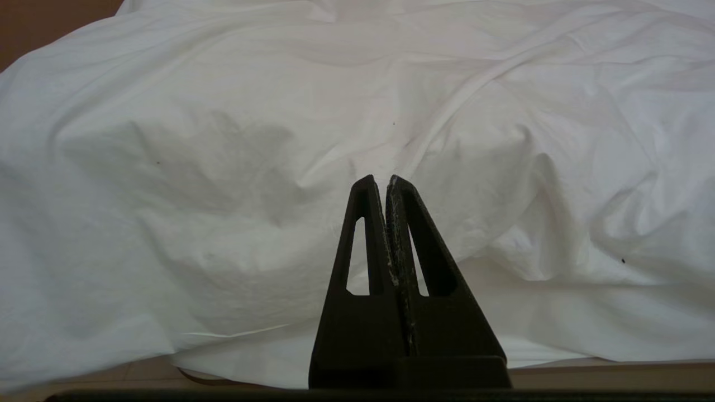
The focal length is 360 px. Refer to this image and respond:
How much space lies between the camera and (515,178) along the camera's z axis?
282 millimetres

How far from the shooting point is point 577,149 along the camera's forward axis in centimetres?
28.0

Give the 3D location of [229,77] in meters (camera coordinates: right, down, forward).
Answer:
(-0.120, -0.117, 0.333)

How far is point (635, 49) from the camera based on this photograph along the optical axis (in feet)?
1.08

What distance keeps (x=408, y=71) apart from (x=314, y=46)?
99 millimetres

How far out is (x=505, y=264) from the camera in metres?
0.32

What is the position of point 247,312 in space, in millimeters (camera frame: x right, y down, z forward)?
(-106, 104, 342)

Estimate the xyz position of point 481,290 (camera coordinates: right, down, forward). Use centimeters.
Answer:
(12.4, 8.9, 36.5)

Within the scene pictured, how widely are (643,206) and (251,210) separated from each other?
0.33 metres

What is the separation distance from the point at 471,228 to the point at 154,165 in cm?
28.2

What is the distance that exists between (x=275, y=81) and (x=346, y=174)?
116 millimetres

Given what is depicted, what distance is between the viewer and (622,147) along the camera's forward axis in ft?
0.95

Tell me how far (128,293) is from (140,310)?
22mm

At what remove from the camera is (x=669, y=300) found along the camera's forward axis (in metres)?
0.34

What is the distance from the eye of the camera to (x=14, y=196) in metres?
0.30

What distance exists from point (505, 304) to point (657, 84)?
24.4cm

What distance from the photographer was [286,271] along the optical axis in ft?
1.05

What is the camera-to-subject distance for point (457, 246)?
1.012 feet
